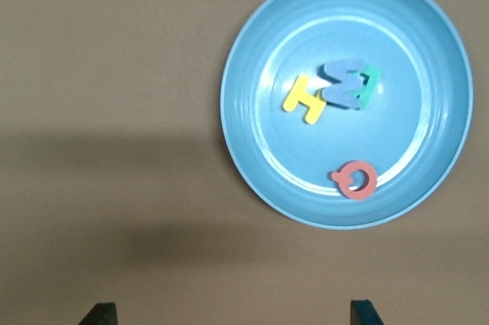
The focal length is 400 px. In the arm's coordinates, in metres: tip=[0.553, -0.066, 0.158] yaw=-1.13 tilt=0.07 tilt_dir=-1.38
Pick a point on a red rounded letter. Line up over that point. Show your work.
Red rounded letter: pixel (355, 180)
Where the gripper would land: (231, 208)
Error right in the picture ≈ 0.102 m
Error up in the picture ≈ 0.022 m
Picture right, in the arm's axes = (cos(yaw), sin(yaw)) = (cos(-1.13), sin(-1.13)) = (0.427, -0.904)
Picture up, in the arm's axes = (-sin(yaw), cos(yaw)) = (0.904, 0.427)
Move = error right × picture right + error up × picture up = 0.102 × (0.427, -0.904) + 0.022 × (0.904, 0.427) = (0.063, -0.083) m
Goal = tip + move = (0.553, -0.066) + (0.063, -0.083) = (0.616, -0.149) m
Distance to move = √(0.063² + (-0.083)²) = 0.104 m
Lined up before the move (within 0.02 m)? 0.104 ≥ 0.02, so no
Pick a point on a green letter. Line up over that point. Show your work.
Green letter: pixel (368, 86)
Where the gripper would land: (231, 208)
Error right in the picture ≈ 0.111 m
Error up in the picture ≈ 0.099 m
Picture right, in the arm's axes = (cos(yaw), sin(yaw)) = (cos(-1.13), sin(-1.13)) = (0.427, -0.904)
Picture up, in the arm's axes = (-sin(yaw), cos(yaw)) = (0.904, 0.427)
Move = error right × picture right + error up × picture up = 0.111 × (0.427, -0.904) + 0.099 × (0.904, 0.427) = (0.137, -0.058) m
Goal = tip + move = (0.553, -0.066) + (0.137, -0.058) = (0.690, -0.124) m
Distance to move = √(0.137² + (-0.058)²) = 0.149 m
Lined up before the move (within 0.02 m)? 0.149 ≥ 0.02, so no
